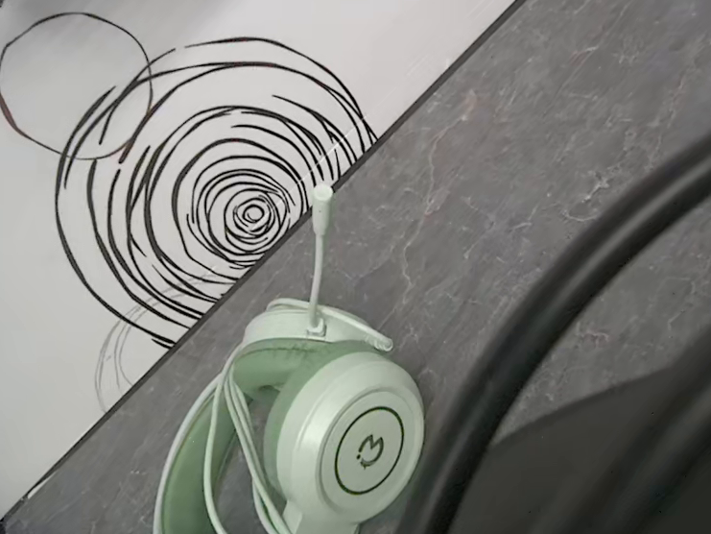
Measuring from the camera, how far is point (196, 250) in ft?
2.19

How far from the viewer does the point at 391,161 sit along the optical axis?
0.60m

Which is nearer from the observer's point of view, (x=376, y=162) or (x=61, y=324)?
(x=376, y=162)

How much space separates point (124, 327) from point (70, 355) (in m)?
0.06

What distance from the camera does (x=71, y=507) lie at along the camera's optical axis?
627 millimetres

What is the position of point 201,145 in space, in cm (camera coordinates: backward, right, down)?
(-62.1, -14.3, -10.7)

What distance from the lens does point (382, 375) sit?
381mm

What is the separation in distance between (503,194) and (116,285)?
1.296 feet

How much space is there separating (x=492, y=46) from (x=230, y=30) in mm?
240

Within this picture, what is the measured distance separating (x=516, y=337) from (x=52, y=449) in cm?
75.3

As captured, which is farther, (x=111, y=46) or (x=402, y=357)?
(x=111, y=46)

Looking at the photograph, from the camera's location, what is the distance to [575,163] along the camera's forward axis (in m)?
0.47

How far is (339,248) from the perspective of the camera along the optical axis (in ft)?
1.91

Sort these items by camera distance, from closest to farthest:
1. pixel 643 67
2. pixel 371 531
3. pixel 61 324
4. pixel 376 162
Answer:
pixel 371 531 → pixel 643 67 → pixel 376 162 → pixel 61 324

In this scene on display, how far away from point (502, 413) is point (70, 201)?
1.979 feet

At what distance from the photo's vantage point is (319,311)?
409mm

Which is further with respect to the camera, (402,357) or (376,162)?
(376,162)

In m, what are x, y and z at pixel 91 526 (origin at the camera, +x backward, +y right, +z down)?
(-0.591, -0.233, 0.217)

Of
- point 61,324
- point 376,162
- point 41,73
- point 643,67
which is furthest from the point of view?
point 61,324

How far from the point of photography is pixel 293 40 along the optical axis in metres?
0.60

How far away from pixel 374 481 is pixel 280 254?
0.948ft

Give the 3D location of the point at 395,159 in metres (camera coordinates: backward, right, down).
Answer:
(-0.599, 0.040, -0.093)

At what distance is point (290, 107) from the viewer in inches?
24.80
